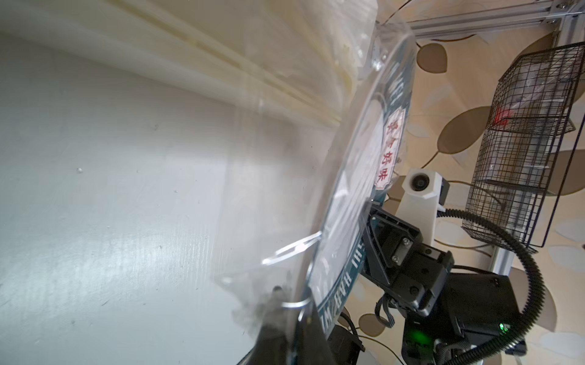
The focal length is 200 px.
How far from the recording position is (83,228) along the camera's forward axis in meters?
0.135

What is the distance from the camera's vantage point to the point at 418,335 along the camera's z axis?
0.871ft

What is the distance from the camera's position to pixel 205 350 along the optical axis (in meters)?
0.256

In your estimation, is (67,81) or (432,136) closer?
(67,81)

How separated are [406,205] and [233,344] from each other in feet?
1.040

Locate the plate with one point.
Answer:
(357, 195)

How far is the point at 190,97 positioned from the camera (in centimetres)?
17.5

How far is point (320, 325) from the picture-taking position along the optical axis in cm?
7.1

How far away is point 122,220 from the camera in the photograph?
6.01 inches

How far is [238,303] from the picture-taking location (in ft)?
0.967

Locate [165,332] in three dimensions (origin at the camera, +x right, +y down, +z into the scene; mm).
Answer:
(-126, 141, 203)

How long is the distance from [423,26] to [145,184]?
2.493ft

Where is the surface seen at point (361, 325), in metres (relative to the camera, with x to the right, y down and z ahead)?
(0.238, 0.460, 0.695)

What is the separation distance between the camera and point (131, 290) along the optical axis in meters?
0.168

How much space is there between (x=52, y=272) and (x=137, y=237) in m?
0.046

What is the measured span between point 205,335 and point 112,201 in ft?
0.646

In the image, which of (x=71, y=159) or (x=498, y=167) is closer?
(x=71, y=159)

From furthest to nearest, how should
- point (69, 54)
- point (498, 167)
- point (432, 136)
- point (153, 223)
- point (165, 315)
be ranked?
1. point (432, 136)
2. point (498, 167)
3. point (165, 315)
4. point (153, 223)
5. point (69, 54)
